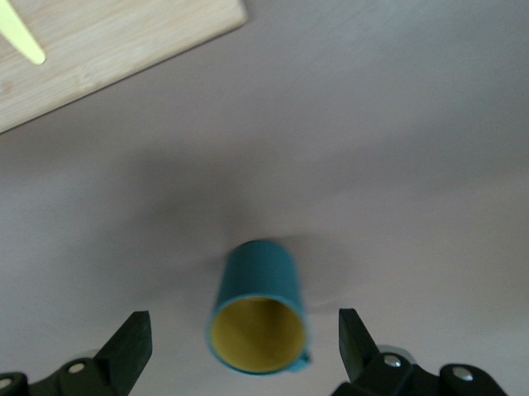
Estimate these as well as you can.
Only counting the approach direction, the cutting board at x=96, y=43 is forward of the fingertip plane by 0.10 meters.
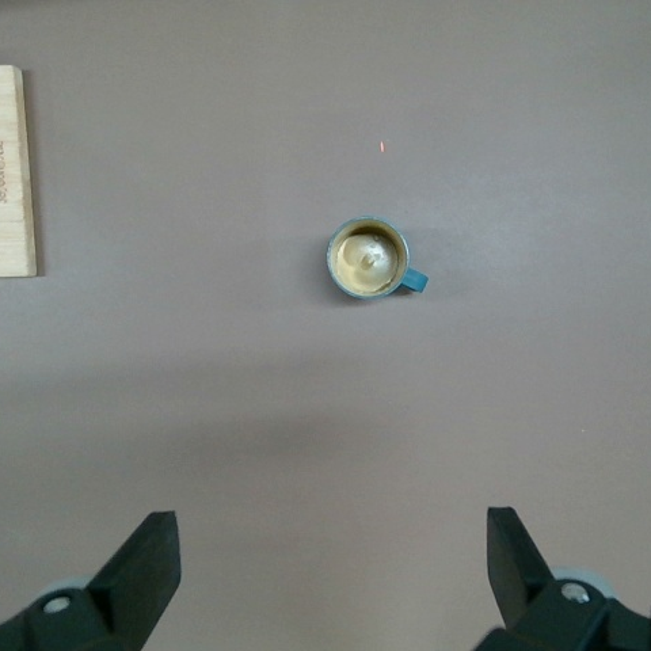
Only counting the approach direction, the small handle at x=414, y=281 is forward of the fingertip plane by 0.43 meters.
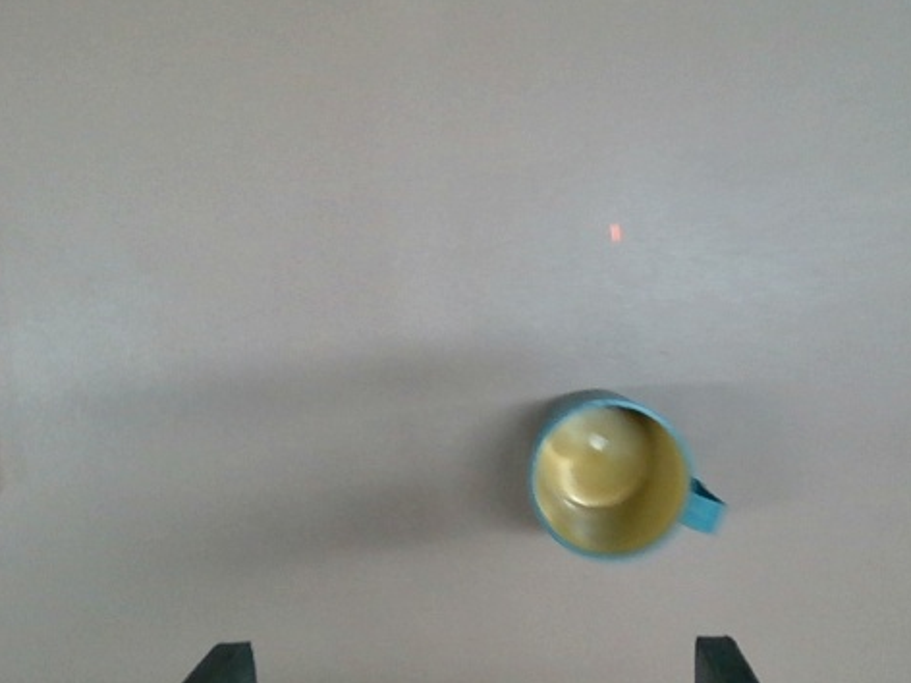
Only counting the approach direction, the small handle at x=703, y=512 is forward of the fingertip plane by 0.23 meters.
